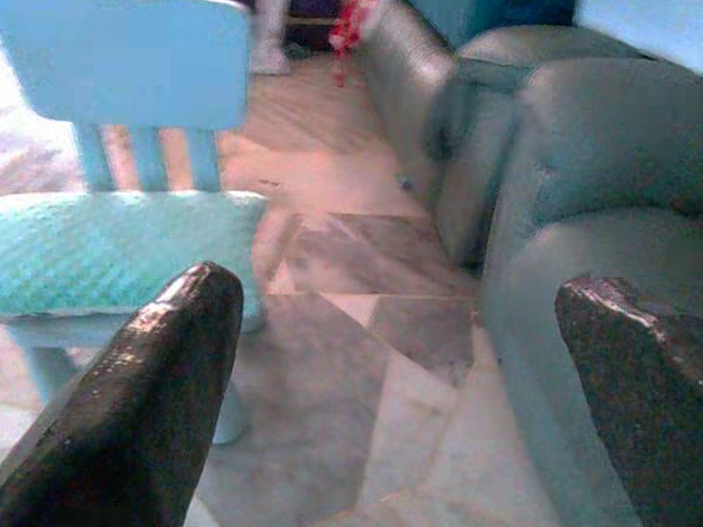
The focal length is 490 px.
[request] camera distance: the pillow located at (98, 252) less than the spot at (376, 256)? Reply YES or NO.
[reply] YES
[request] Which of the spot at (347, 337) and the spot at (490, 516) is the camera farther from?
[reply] the spot at (347, 337)
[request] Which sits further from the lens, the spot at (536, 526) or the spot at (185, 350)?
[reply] the spot at (536, 526)
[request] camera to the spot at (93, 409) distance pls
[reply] 2.3 inches
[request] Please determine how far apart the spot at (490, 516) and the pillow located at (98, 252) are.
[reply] 29.6 inches
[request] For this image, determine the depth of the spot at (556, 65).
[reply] 29.3 inches
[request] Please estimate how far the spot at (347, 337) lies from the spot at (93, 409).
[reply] 40.4 inches
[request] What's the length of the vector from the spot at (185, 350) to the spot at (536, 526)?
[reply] 36.2 inches
